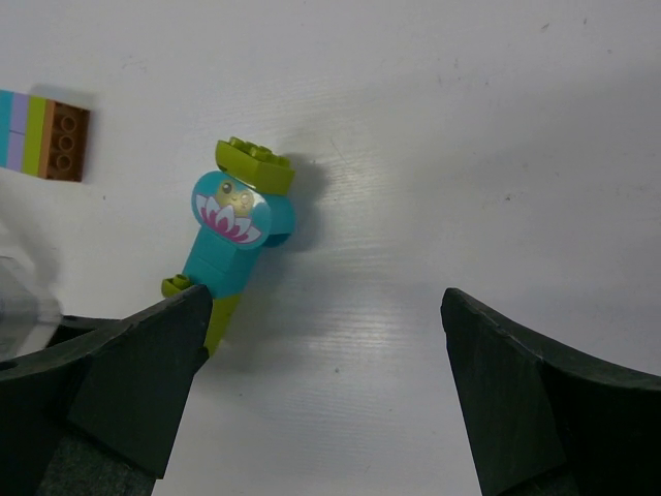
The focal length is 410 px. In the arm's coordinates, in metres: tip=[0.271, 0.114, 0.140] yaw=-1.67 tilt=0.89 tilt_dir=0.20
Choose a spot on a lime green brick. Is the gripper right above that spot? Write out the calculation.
Lime green brick: pixel (37, 103)
Going straight down, the gripper lands at: (398, 267)
Gap right in the picture ≈ -0.281 m
Gap up in the picture ≈ 0.125 m
Picture right, in the arm's axes = (cos(yaw), sin(yaw)) = (cos(-1.67), sin(-1.67)) = (-0.099, -0.995)
Picture up, in the arm's axes = (-sin(yaw), cos(yaw)) = (0.995, -0.099)
Move = gap right × picture right + gap up × picture up = -0.281 × (-0.099, -0.995) + 0.125 × (0.995, -0.099) = (0.152, 0.267) m
Goal = tip + move = (0.271, 0.114) + (0.152, 0.267) = (0.423, 0.381) m
Length of the move = √(0.152² + 0.267²) = 0.307 m
Lined up (within 0.02 m)? 0.307 ≥ 0.02, so no
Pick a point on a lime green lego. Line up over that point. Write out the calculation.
Lime green lego: pixel (253, 164)
Going straight down, the gripper lands at: (398, 267)
Gap right in the picture ≈ -0.073 m
Gap up in the picture ≈ 0.062 m
Picture right, in the arm's axes = (cos(yaw), sin(yaw)) = (cos(-1.67), sin(-1.67)) = (-0.099, -0.995)
Picture up, in the arm's axes = (-sin(yaw), cos(yaw)) = (0.995, -0.099)
Move = gap right × picture right + gap up × picture up = -0.073 × (-0.099, -0.995) + 0.062 × (0.995, -0.099) = (0.069, 0.066) m
Goal = tip + move = (0.271, 0.114) + (0.069, 0.066) = (0.340, 0.180) m
Length of the move = √(0.069² + 0.066²) = 0.095 m
Lined up to begin with (within 0.02 m)? 0.095 ≥ 0.02, so no
